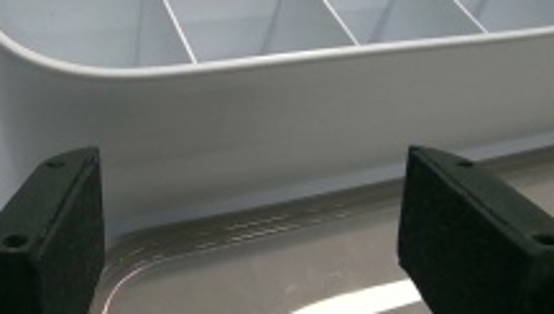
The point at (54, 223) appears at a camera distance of 7 cm.
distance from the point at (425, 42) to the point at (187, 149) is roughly 8 cm
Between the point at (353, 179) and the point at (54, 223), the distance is 17 cm.
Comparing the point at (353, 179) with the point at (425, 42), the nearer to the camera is the point at (425, 42).
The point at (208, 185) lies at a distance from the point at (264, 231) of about 3 cm.
